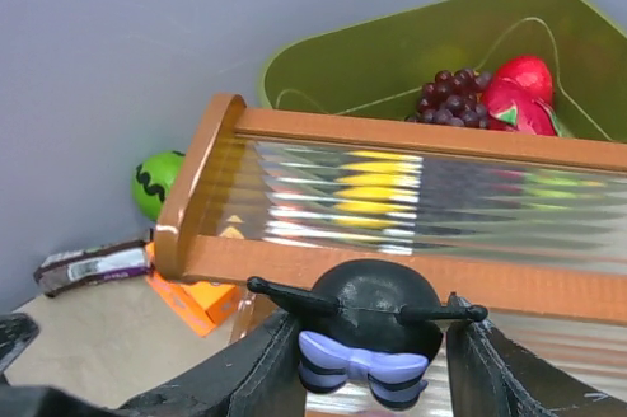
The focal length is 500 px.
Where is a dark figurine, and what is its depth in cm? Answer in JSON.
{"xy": [369, 313], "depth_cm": 12.2}
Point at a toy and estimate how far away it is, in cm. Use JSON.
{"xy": [154, 176], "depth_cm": 51.4}
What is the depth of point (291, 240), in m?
0.23
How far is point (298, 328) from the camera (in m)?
0.12
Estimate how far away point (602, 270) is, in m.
0.23
